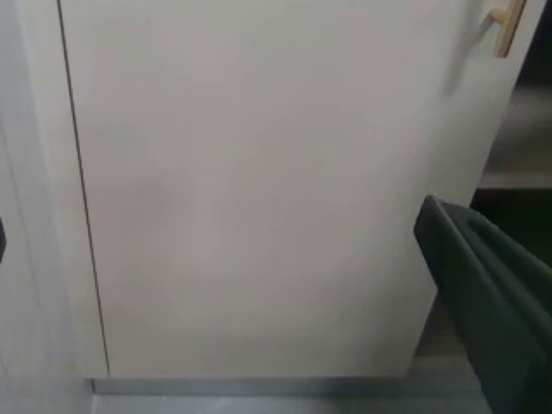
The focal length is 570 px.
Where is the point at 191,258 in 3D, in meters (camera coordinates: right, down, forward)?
(-0.091, 0.056, 0.595)

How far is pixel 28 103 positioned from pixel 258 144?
0.21 meters

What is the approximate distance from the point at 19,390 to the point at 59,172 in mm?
201

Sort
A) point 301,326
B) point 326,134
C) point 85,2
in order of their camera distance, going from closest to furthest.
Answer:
point 85,2, point 326,134, point 301,326

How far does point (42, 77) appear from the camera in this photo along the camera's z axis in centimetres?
44.9

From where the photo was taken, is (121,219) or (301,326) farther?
(301,326)

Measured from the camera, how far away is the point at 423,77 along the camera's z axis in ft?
1.69

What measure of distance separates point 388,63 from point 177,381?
52.2 centimetres

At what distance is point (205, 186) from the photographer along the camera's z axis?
21.38 inches

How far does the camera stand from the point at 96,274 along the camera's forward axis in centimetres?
58.7

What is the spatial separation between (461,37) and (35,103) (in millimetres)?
358

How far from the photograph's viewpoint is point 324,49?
0.48m

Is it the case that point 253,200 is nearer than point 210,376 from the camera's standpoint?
Yes

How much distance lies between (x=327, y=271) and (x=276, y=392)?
28.7 centimetres

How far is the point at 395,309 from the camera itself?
70.1cm

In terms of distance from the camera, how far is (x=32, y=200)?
0.44 meters

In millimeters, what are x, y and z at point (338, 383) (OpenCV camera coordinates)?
(91, 264, 851)

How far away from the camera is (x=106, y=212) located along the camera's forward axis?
21.27 inches

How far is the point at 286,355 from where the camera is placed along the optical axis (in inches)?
28.68

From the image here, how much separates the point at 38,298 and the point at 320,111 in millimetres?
301

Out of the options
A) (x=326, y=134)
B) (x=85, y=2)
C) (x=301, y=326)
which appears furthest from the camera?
(x=301, y=326)

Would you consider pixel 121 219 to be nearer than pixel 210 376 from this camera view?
Yes

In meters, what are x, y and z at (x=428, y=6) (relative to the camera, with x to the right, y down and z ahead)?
(0.117, -0.158, 0.479)
